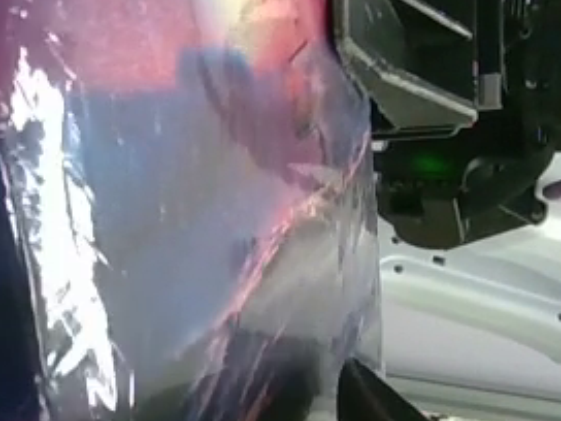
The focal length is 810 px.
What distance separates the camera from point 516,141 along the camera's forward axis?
33.8 cm

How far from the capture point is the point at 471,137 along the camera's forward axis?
1.142 ft

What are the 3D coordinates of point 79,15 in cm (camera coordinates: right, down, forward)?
(-2.2, -2.1, 8.9)

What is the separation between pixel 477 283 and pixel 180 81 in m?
0.418

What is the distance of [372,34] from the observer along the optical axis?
189mm

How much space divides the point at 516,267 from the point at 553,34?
22.1 centimetres

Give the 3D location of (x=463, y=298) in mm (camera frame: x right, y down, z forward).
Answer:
(111, 54, 503)

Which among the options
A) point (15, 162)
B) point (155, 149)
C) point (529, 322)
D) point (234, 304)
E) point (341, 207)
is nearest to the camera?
point (15, 162)

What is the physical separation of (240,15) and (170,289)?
0.050 metres

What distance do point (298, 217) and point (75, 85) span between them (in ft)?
0.245

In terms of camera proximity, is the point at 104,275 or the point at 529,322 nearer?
the point at 104,275

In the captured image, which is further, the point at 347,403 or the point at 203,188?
the point at 347,403

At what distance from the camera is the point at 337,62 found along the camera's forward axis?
186 millimetres

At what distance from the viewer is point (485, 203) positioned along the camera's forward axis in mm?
358

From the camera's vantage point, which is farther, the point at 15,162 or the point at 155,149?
the point at 155,149

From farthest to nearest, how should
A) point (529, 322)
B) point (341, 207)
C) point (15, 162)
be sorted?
point (529, 322)
point (341, 207)
point (15, 162)

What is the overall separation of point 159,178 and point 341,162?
86 millimetres

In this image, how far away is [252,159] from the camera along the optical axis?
5.35 inches

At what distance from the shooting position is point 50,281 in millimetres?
81

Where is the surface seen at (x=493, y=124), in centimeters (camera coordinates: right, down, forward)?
(8.6, -3.4, 34.1)

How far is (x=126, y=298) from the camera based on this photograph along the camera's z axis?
9.6 centimetres

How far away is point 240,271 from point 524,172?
245 mm

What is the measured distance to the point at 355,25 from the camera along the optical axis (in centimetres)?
18.3
